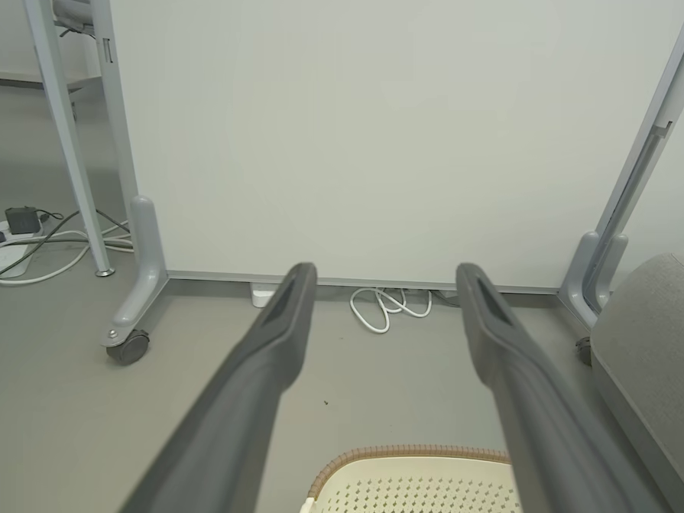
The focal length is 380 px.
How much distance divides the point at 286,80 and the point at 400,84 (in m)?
0.195

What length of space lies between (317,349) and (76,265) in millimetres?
646

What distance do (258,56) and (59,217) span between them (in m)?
0.879

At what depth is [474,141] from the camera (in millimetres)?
680

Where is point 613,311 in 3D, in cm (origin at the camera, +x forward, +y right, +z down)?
(58.6, 47.1, 9.7)

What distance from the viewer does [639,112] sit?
63.5 cm

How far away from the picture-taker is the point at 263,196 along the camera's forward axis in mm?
754

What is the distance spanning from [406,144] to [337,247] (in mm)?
262

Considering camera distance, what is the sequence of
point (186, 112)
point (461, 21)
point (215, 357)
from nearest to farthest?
point (461, 21), point (186, 112), point (215, 357)

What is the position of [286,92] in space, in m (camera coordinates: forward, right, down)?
(0.653, -0.094, -0.281)

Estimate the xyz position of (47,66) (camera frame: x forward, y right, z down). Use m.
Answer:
(0.749, -0.549, -0.355)

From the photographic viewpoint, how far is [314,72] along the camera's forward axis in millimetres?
632

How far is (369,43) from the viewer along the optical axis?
23.81 inches

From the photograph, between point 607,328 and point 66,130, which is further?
point 66,130

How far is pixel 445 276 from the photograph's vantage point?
0.846 m

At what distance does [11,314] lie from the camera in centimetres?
82.8

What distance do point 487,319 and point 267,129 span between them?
0.673 m

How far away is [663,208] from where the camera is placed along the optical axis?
0.740 meters

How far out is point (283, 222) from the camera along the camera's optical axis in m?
0.782

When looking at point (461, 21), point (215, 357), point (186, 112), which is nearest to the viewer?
point (461, 21)

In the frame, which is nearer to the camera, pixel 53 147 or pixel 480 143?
pixel 480 143

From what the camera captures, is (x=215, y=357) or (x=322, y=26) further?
(x=215, y=357)

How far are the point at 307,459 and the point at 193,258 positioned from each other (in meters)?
0.470
